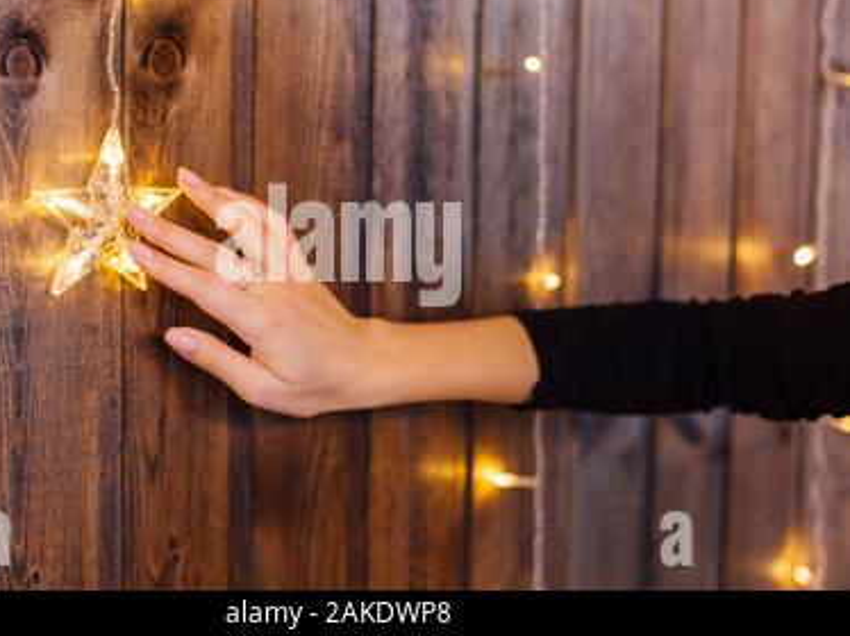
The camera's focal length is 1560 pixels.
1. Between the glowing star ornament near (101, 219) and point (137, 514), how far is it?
22 cm
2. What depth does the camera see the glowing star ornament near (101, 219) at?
106 cm
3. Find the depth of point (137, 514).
113 cm
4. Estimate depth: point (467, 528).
121 cm
